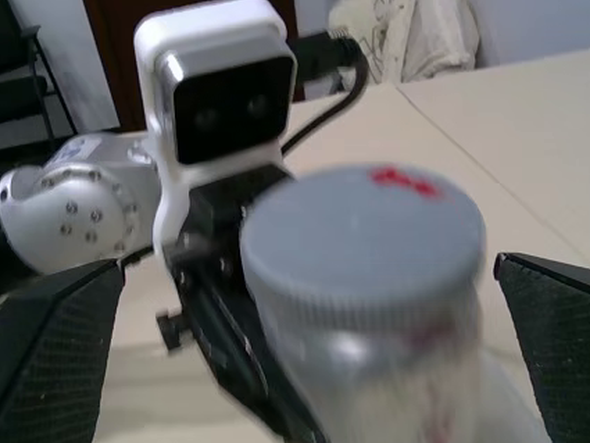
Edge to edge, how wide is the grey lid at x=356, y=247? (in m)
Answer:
around 0.05 m
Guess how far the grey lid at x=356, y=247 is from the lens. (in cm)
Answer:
around 11 cm
